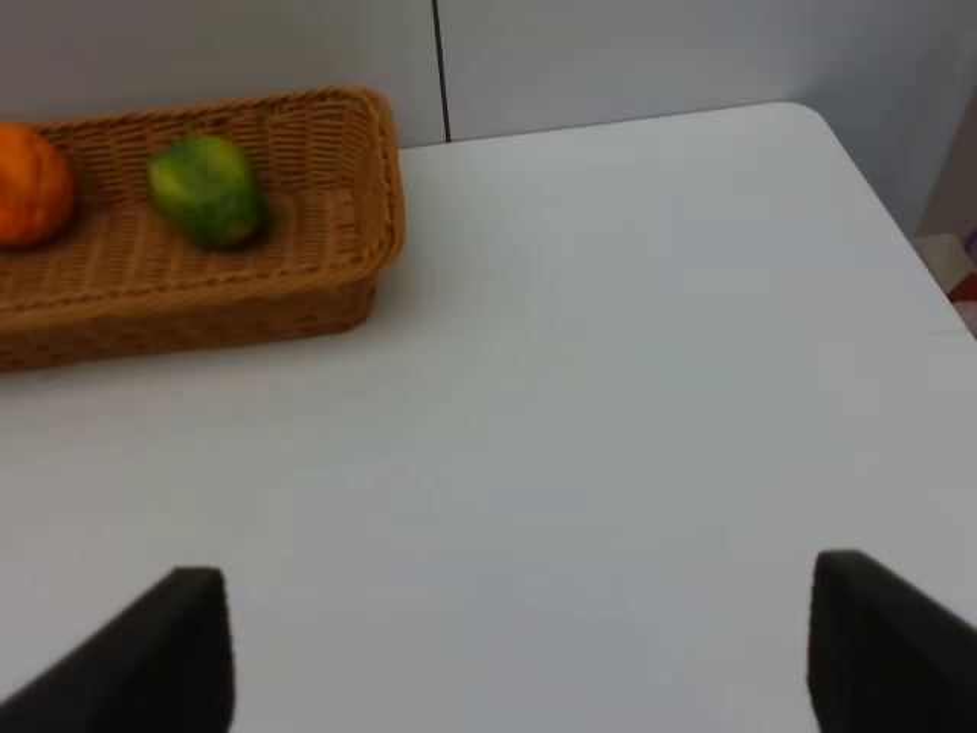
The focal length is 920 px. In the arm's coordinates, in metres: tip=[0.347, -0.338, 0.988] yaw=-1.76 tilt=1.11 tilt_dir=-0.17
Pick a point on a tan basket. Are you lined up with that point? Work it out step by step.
Tan basket: pixel (200, 306)
Spot straight below the gripper: below the image
Error right in the image ≈ -0.158 m
Error up in the image ≈ 0.287 m
Image right, in the arm's axes = (cos(yaw), sin(yaw)) = (cos(-1.76), sin(-1.76)) = (-0.188, -0.982)
Image up, in the arm's axes = (-sin(yaw), cos(yaw)) = (0.982, -0.188)
Move = error right × image right + error up × image up = -0.158 × (-0.188, -0.982) + 0.287 × (0.982, -0.188) = (0.312, 0.101) m
Target = tip + move = (0.347, -0.338) + (0.312, 0.101) = (0.659, -0.237) m
Length of the move = √(0.312² + 0.101²) = 0.328 m
Lined up (within 0.02 m)? 0.328 ≥ 0.02, so no
